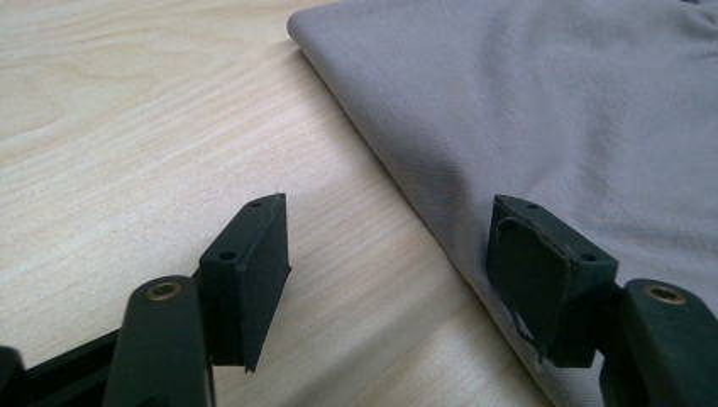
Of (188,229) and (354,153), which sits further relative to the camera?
(354,153)

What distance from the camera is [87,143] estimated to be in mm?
119

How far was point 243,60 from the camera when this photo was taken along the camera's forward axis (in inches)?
5.70

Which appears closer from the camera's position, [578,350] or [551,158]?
[578,350]

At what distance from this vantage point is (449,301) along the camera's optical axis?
11.8 centimetres

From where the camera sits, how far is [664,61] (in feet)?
0.522

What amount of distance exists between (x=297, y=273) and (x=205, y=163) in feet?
0.161

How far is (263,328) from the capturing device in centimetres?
7.7

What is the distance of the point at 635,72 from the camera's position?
153mm

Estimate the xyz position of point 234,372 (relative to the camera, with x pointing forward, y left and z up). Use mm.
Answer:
(99, 34, -46)

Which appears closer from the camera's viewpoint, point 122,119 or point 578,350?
point 578,350

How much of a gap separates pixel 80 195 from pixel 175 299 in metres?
0.075

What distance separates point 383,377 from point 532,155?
3.25 inches

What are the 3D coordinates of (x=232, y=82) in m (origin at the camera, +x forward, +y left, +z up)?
(0.139, 0.048, 0.046)

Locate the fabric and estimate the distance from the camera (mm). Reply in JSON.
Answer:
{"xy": [541, 128], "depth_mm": 124}

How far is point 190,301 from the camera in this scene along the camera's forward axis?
0.062m

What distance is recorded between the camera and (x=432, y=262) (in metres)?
0.123

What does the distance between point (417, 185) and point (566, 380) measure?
0.069m
